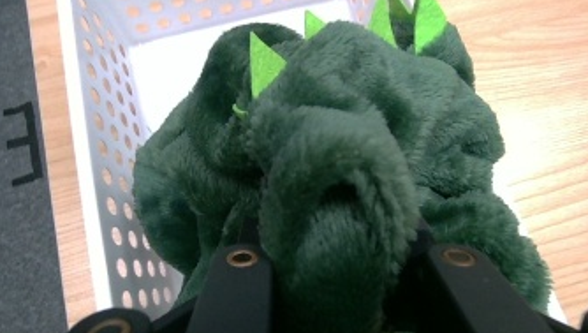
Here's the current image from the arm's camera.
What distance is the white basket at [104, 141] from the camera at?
18.1 centimetres
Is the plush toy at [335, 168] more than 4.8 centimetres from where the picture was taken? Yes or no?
yes
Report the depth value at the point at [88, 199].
15.6 centimetres
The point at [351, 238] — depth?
7.0 centimetres
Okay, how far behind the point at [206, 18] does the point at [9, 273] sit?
53.9 centimetres
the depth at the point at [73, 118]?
16.6 centimetres
